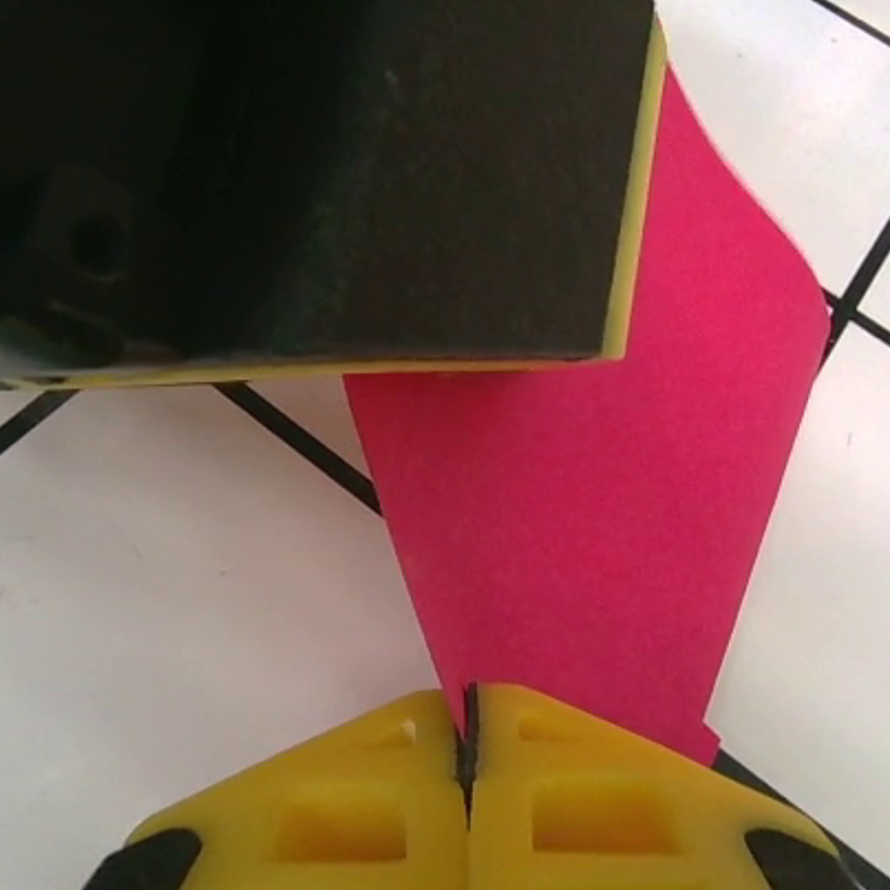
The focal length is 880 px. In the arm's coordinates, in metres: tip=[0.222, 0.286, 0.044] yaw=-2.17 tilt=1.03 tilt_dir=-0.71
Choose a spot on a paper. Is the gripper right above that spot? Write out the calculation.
Paper: at (606, 473)
Spot straight below the gripper: (421, 794)
Offset right in the image ≈ 0.029 m
Offset up in the image ≈ 0.048 m
Image right, in the arm's axes = (cos(yaw), sin(yaw)) = (cos(-2.17), sin(-2.17)) = (-0.564, -0.826)
Image up, in the arm's axes = (-sin(yaw), cos(yaw)) = (0.826, -0.564)
Move = offset right * image right + offset up * image up = 0.029 * (-0.564, -0.826) + 0.048 * (0.826, -0.564) = (0.023, -0.051) m
Goal = tip + move = (0.222, 0.286) + (0.023, -0.051) = (0.245, 0.235) m
Length of the move = sqrt(0.023^2 + (-0.051)^2) = 0.056 m
Lined up (within 0.02 m)? 0.056 >= 0.02, so no
